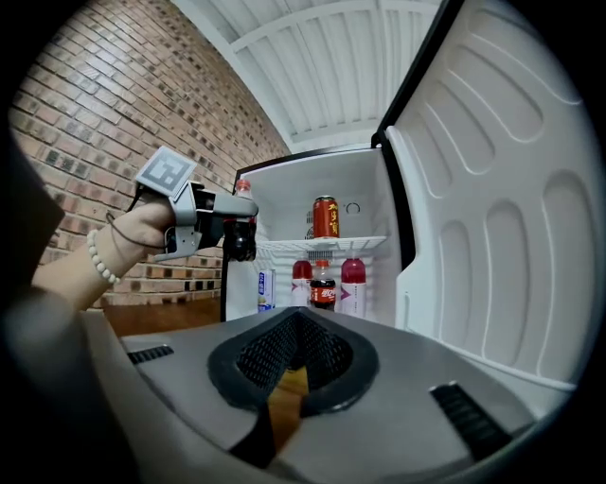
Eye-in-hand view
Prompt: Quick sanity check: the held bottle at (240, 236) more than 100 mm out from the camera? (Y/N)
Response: Y

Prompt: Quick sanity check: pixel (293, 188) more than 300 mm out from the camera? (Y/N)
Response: Y

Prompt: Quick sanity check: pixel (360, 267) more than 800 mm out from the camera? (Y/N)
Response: N

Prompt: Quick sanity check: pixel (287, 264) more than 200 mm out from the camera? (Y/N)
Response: Y

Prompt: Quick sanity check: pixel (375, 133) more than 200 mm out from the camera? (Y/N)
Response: Y

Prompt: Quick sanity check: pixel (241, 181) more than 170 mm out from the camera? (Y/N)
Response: Y

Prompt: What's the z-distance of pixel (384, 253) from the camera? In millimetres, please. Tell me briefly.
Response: Approximately 284 mm.

